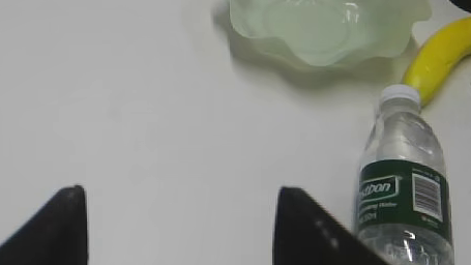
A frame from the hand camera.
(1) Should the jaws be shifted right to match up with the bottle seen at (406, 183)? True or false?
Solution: True.
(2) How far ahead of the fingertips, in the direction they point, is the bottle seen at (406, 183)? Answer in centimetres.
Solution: Roughly 20.3 cm.
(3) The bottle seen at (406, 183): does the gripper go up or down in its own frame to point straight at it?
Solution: Down.
